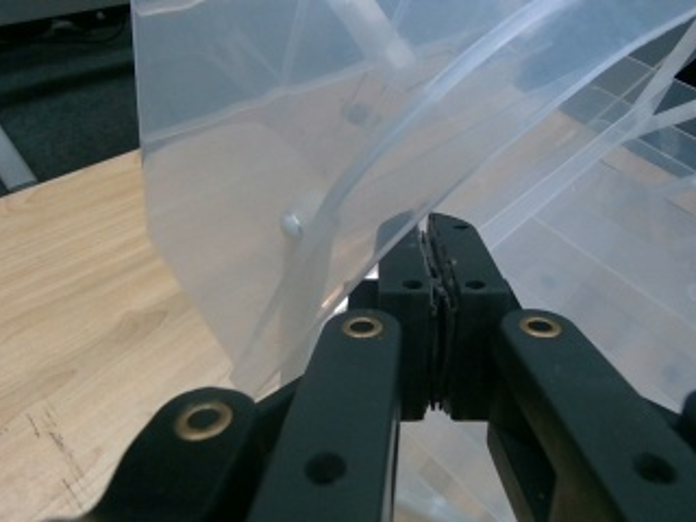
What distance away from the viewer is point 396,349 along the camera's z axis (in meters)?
0.07

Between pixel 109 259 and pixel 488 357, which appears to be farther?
pixel 109 259

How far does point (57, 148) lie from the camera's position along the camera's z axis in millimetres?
1431

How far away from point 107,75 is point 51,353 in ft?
5.49

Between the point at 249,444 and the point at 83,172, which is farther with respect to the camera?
the point at 83,172

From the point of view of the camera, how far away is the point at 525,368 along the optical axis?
0.06 meters

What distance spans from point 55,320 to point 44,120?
1.44 metres

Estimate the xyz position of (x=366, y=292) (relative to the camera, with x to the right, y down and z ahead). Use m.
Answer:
(0.004, 0.006, 0.087)

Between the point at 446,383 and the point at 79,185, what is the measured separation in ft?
1.43

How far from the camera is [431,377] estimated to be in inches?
3.47

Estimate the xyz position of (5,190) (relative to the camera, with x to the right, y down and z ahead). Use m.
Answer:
(-0.889, -0.184, 1.302)

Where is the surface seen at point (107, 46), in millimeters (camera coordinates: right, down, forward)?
(-888, -797, 1823)

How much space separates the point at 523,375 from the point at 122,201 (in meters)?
0.43

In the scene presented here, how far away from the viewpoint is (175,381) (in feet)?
1.05

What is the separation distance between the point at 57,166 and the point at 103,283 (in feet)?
4.02

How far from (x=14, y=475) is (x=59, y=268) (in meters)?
0.15

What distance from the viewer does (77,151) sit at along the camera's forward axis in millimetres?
1436

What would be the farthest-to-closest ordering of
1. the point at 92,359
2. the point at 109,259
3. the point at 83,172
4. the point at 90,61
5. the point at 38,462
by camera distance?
the point at 90,61, the point at 83,172, the point at 109,259, the point at 92,359, the point at 38,462

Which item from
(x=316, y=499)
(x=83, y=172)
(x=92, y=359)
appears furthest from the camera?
(x=83, y=172)

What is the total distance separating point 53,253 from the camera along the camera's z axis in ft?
1.25

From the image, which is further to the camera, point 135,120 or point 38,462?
point 135,120

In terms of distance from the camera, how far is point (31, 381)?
0.31 meters

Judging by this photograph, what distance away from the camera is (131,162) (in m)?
0.46
